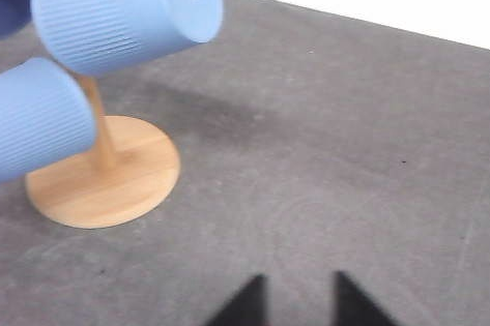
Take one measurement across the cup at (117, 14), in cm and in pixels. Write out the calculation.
Physical span ≈ 12.2 cm
Endpoints: (34, 22), (222, 4)
Span in the image = √((222 - 34)² + (22 - 4)²) = 189 px
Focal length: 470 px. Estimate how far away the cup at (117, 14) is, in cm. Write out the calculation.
Distance = focal length · physical span / span in the image = 470 · 12.2 / 189 = 30.3 cm
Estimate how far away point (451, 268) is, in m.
0.468
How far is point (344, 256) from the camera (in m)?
0.463
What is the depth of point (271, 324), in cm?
41.1
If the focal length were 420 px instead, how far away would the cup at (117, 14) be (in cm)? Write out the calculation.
Distance = focal length · physical span / span in the image = 420 · 12.2 / 189 = 27.1 cm
